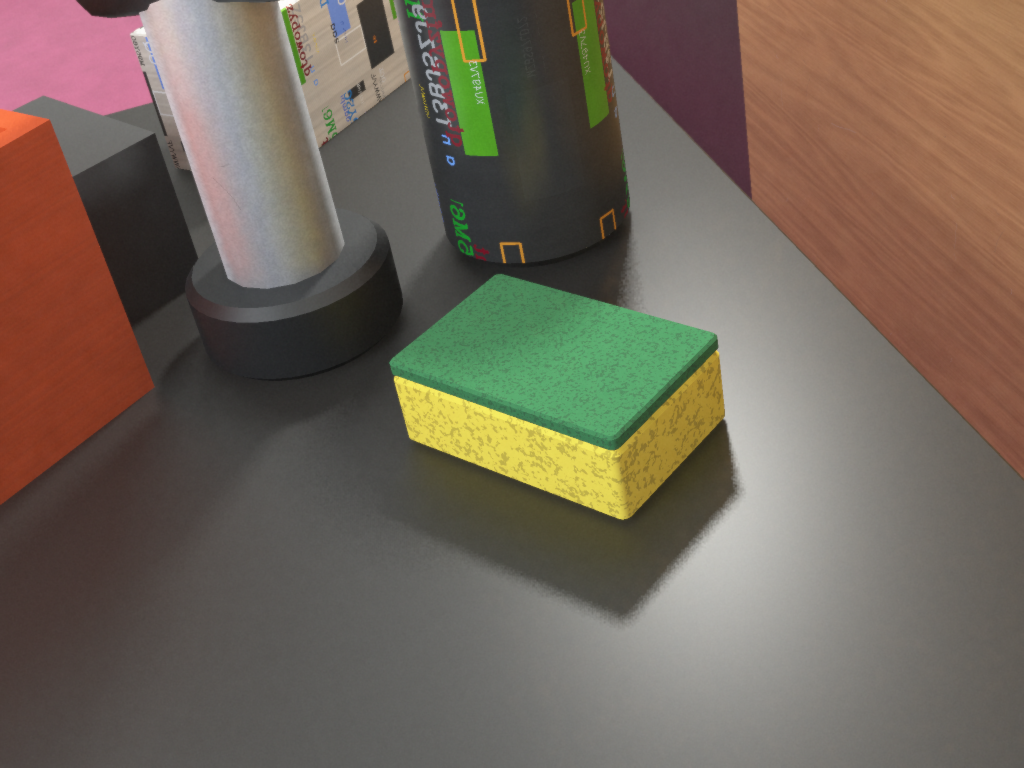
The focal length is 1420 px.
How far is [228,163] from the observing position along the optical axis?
52.3 cm

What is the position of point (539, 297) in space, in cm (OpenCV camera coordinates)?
(1.0, -3.1, 51.4)

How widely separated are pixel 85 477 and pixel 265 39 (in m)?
0.176

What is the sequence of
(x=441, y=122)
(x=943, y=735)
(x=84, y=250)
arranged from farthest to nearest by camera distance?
1. (x=441, y=122)
2. (x=84, y=250)
3. (x=943, y=735)

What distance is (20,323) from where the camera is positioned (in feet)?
1.697

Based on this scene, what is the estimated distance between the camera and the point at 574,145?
1.868 ft

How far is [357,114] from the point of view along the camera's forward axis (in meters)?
0.752

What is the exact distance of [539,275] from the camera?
0.596 meters

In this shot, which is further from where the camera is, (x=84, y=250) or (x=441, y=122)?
(x=441, y=122)

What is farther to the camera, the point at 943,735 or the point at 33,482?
the point at 33,482

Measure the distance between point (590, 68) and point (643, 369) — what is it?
15.1 centimetres

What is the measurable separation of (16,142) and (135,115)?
1.051ft

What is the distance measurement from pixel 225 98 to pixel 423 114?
3.87 inches

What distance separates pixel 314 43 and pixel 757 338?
0.997 feet

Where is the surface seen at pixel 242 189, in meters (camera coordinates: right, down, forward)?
(-0.101, -0.073, 0.529)

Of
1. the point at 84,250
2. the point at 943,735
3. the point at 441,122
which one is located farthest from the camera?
the point at 441,122

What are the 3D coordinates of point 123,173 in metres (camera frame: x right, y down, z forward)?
(-0.163, -0.088, 0.595)

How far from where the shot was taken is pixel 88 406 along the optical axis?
552 mm

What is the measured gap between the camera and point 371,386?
21.69 inches

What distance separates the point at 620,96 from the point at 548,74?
18.1cm

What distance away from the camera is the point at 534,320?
503mm

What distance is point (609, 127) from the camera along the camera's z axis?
1.911 feet
